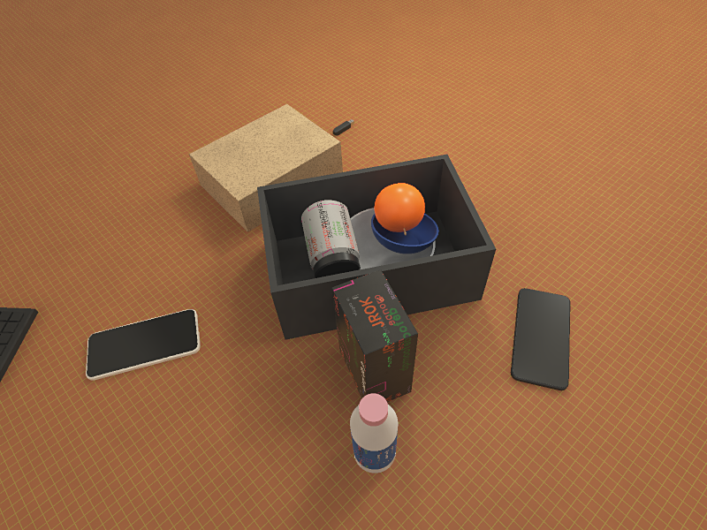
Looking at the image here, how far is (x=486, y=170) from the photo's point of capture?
3.031 ft

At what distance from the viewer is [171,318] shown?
2.433ft

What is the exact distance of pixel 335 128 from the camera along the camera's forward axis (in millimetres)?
1003

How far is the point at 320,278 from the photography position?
636 mm

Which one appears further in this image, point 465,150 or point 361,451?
point 465,150

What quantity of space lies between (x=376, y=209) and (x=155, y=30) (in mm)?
981

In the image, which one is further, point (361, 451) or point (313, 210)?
point (313, 210)

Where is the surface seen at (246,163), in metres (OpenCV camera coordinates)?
(-0.184, -0.174, 0.849)

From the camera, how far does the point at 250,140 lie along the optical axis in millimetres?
887

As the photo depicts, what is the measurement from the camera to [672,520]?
55.5cm

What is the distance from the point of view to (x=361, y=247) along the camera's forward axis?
2.637 ft

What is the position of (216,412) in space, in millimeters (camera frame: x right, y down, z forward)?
(-183, 195, 657)

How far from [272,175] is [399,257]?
25.3 centimetres

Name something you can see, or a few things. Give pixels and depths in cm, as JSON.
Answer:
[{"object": "box", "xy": [264, 161], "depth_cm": 85.1}, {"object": "jar", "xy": [330, 238], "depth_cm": 67.2}, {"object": "phone", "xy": [542, 339], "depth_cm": 69.3}]

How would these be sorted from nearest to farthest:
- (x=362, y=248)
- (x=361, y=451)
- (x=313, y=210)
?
(x=361, y=451) < (x=313, y=210) < (x=362, y=248)

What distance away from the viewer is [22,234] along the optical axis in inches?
34.40

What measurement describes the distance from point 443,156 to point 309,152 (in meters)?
0.235

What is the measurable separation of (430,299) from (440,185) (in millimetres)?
207
